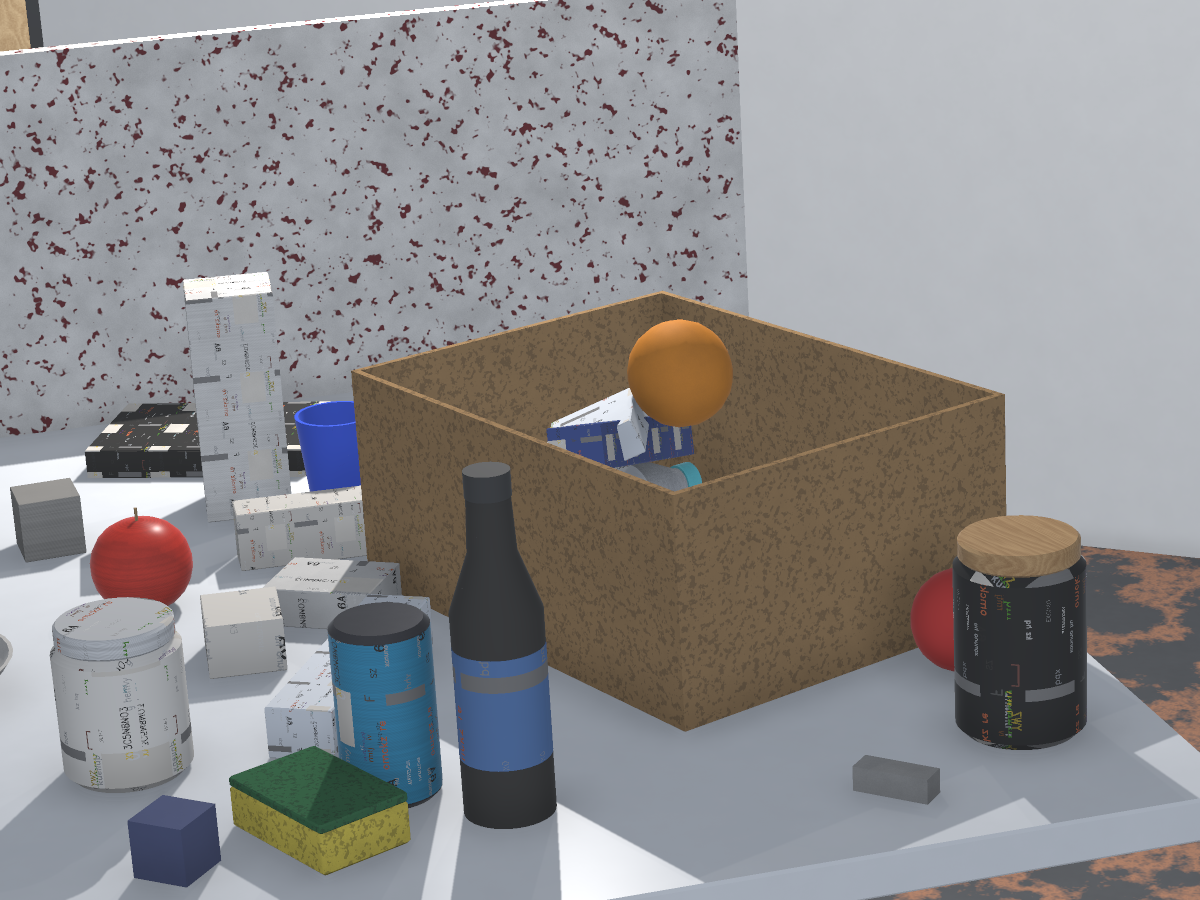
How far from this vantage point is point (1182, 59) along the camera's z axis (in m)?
4.494

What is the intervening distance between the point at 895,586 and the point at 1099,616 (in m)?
2.485

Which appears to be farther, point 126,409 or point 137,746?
point 126,409

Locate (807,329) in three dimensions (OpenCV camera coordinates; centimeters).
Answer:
(34.1, -19.8, 490.8)

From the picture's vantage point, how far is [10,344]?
106.36 inches

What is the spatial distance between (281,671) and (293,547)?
0.717 feet

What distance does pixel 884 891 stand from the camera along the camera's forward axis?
1841mm

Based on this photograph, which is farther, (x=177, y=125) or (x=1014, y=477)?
(x=1014, y=477)

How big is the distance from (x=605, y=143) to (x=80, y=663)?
100.0 centimetres

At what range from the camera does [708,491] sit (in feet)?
6.513

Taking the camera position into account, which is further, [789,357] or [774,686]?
[789,357]

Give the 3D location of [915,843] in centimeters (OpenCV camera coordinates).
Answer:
(19.5, 24.3, 184.4)

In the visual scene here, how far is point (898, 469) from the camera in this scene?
2.086 meters

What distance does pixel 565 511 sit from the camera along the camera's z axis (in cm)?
207.8

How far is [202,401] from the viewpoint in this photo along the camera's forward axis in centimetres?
244.1

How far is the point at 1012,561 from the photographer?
75.58 inches

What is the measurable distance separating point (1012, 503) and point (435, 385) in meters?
2.653
